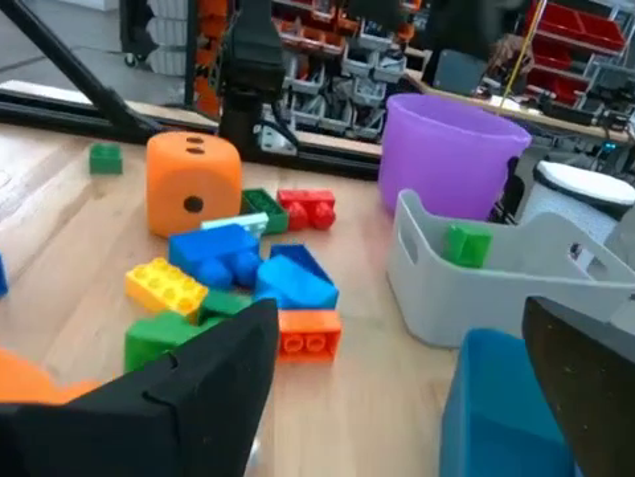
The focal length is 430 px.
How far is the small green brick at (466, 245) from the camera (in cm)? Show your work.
Actual size ≈ 4.3 cm
Edges: (445, 241), (489, 250)
Size in the image = √((489 − 445)² + (250 − 241)²) = 45 px
Depth = focal length × actual size ÷ size in the image = 430 × 4.3 ÷ 45 = 41.1 cm
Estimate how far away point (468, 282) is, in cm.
31.0
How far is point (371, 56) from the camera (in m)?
2.070
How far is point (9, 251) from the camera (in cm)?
33.5
